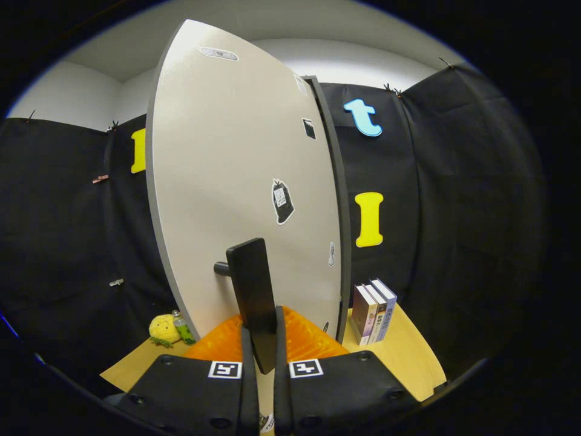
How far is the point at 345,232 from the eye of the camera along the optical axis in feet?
1.204

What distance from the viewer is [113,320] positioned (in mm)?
591

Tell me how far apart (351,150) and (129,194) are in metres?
1.109

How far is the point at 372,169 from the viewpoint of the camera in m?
0.854

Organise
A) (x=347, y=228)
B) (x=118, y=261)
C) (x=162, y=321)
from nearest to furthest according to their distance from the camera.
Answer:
(x=347, y=228) < (x=162, y=321) < (x=118, y=261)

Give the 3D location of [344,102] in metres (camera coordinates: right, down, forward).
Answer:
(0.292, -0.672, 0.817)

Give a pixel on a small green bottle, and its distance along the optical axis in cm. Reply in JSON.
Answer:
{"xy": [184, 328], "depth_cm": 52.0}

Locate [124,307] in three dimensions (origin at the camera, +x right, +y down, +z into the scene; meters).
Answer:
(-0.877, 0.553, 0.678)

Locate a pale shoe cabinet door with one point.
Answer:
(237, 181)

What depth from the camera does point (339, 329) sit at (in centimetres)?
40.1

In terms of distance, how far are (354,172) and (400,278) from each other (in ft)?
2.260

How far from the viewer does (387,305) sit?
46.1 centimetres

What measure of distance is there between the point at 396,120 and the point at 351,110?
0.889ft

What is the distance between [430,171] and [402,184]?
0.624 feet

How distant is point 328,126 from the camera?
1.133ft

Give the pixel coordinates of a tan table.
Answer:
(407,357)

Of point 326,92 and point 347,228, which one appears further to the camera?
point 326,92

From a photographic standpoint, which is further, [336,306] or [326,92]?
[326,92]

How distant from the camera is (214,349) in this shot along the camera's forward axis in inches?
2.92

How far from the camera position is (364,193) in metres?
0.866

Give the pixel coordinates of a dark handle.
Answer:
(252, 290)
